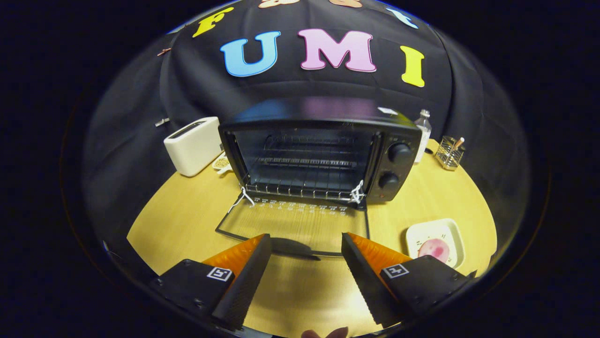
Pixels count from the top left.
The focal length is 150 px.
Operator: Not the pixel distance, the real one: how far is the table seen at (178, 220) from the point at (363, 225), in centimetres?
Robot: Just about 44.2 cm.
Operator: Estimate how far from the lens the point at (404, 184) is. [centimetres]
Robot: I'd estimate 34.9 cm.
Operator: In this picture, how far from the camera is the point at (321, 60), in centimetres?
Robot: I'd estimate 46.5 cm.
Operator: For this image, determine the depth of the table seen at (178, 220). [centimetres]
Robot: 27.7 cm or so.
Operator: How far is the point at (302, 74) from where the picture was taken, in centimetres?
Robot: The depth is 52.1 cm.
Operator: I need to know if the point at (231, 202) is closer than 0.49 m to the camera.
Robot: yep
